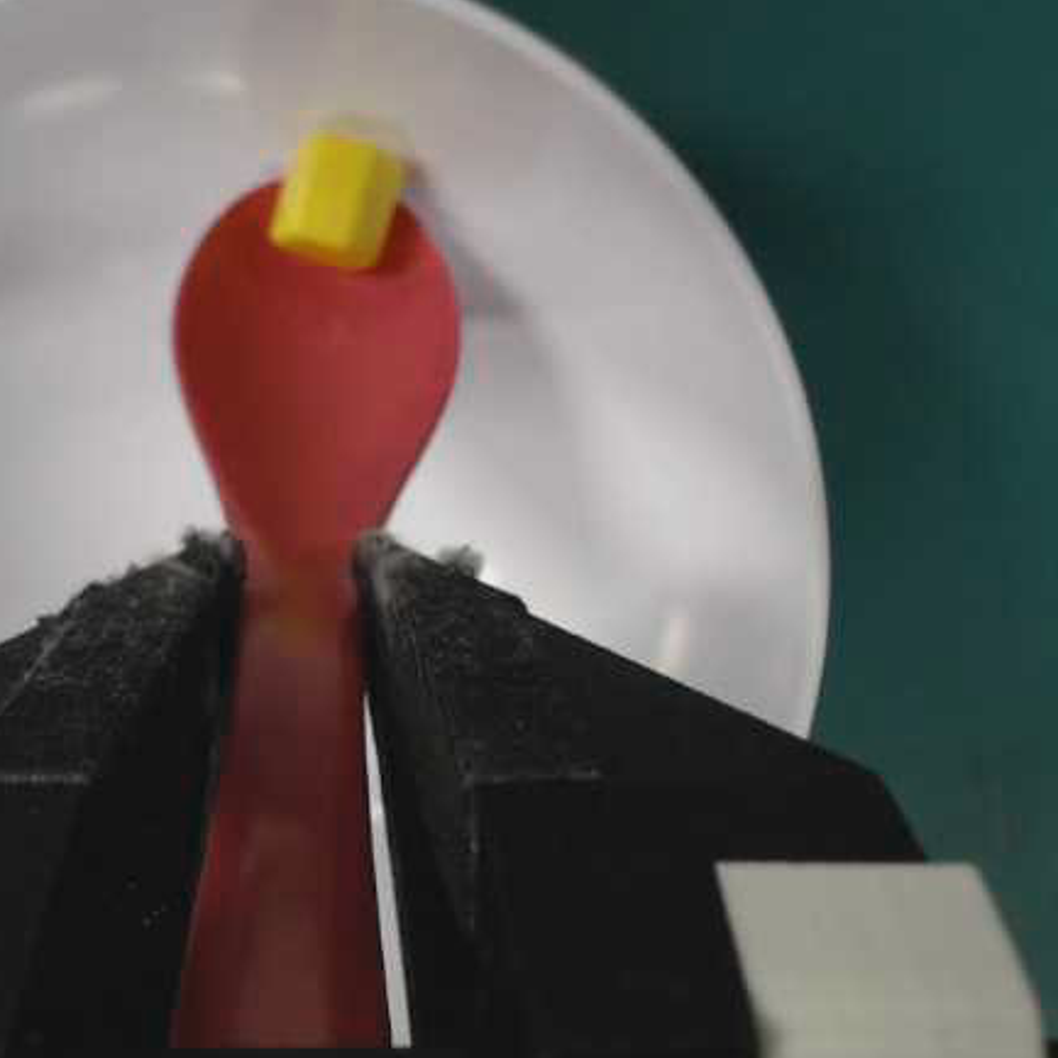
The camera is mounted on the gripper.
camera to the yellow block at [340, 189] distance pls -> ~8.0 in
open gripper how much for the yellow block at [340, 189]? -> ~0.6 in
